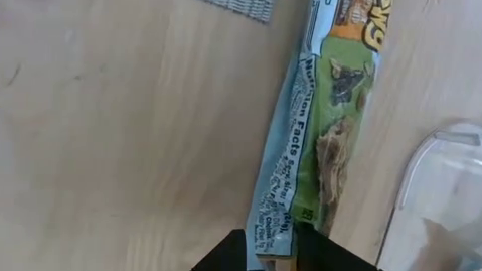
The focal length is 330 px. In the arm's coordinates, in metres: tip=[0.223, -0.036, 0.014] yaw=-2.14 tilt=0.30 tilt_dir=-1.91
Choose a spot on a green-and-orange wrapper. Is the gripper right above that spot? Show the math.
Green-and-orange wrapper: pixel (327, 138)
Where the gripper would land: (270, 238)
Gap right in the image ≈ 0.019 m
Gap up in the image ≈ 0.033 m
Image right, in the arm's axes = (cos(yaw), sin(yaw)) = (cos(-2.14), sin(-2.14)) = (-0.539, -0.842)
Image up, in the arm's axes = (-sin(yaw), cos(yaw)) = (0.842, -0.539)
Move = gap right · image right + gap up · image up = 0.019 · (-0.539, -0.842) + 0.033 · (0.842, -0.539) = (0.018, -0.034) m
New position = tip + move = (0.223, -0.036) + (0.018, -0.034) = (0.241, -0.070) m
Length of the move = √(0.018² + (-0.034)²) = 0.038 m
Lined up (within 0.02 m)? 0.038 ≥ 0.02, so no
